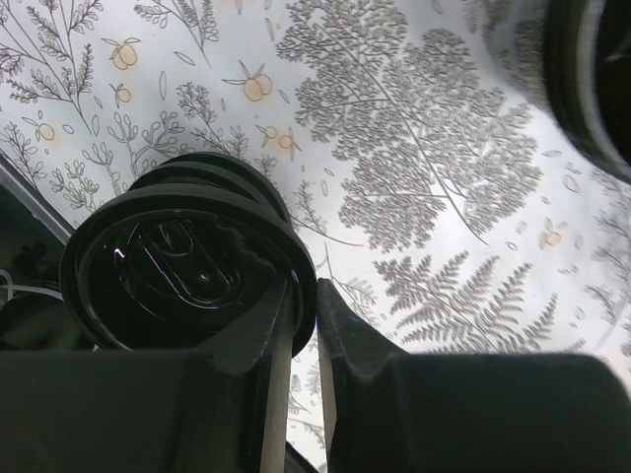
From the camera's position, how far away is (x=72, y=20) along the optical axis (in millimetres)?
190

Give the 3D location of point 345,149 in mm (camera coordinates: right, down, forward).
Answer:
(20, -48, 205)

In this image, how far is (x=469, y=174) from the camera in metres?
0.20

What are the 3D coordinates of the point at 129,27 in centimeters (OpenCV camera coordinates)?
(-8.8, -10.5, 18.8)

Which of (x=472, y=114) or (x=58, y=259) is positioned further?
(x=58, y=259)

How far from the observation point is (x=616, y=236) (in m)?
0.21

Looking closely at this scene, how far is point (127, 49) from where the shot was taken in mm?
193

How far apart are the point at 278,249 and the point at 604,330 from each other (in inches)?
9.12

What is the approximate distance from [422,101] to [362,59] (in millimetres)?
36

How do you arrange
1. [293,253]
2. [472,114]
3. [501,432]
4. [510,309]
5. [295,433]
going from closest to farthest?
[501,432], [293,253], [472,114], [510,309], [295,433]

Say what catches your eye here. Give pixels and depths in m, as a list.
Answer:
- black lid (169, 271): 0.157 m

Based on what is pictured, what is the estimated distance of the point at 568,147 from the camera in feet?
0.63

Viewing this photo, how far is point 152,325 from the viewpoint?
0.16 metres

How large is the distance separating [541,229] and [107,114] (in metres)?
0.25

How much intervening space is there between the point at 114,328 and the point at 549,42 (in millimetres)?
223

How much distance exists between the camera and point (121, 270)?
150 millimetres

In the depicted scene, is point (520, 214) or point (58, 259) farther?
point (58, 259)

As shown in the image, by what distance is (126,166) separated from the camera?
0.731 feet
